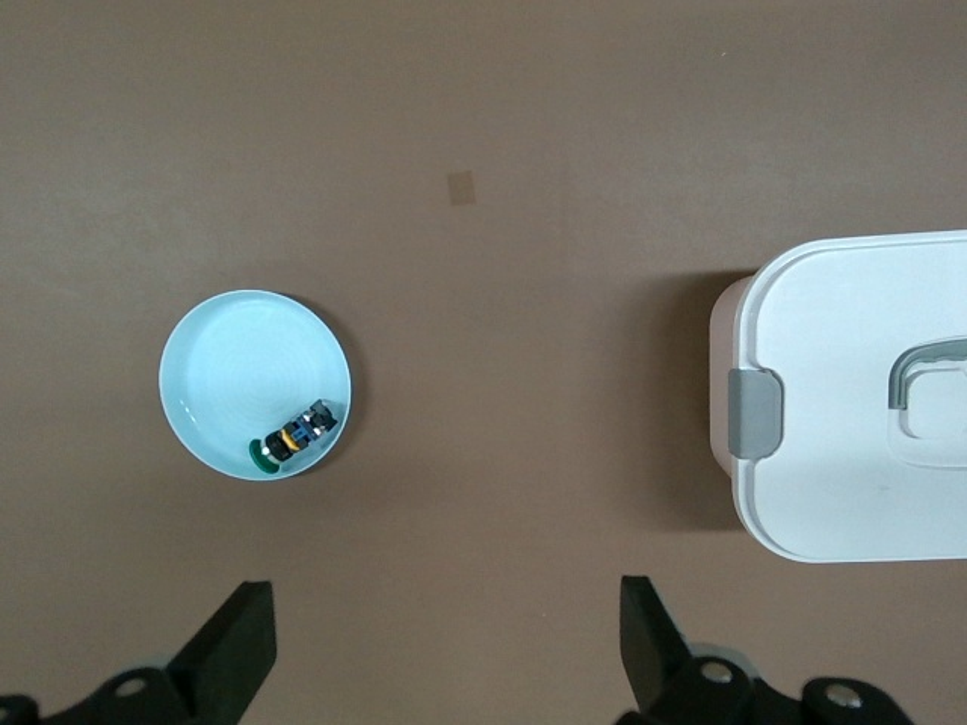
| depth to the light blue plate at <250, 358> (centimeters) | 56.9 |
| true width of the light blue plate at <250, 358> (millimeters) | 183 |
